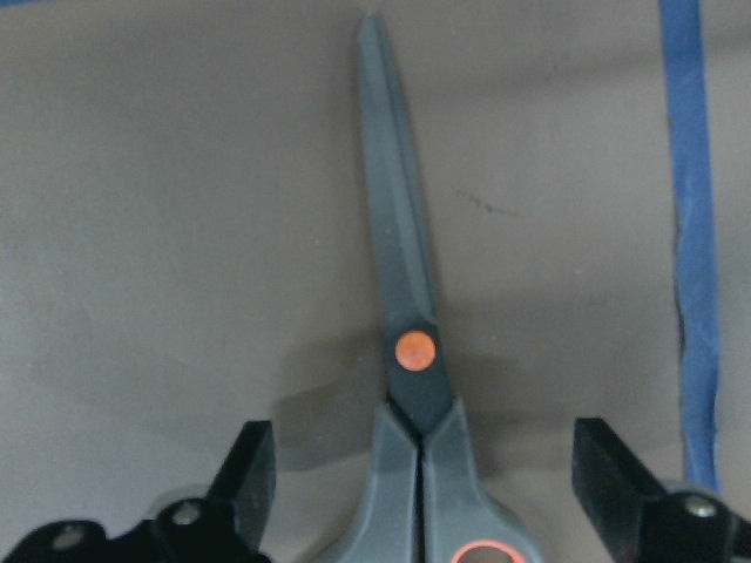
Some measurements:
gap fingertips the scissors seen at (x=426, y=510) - 1.0cm.
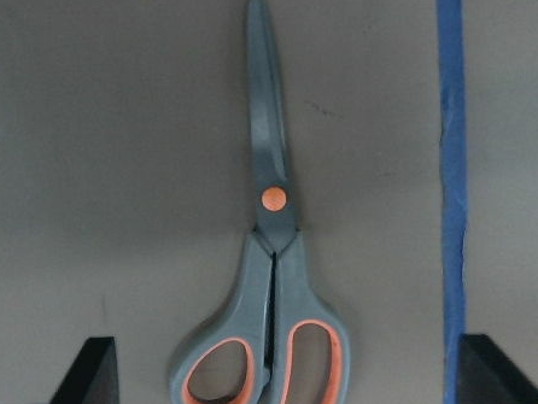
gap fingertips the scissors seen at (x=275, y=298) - 6.5cm.
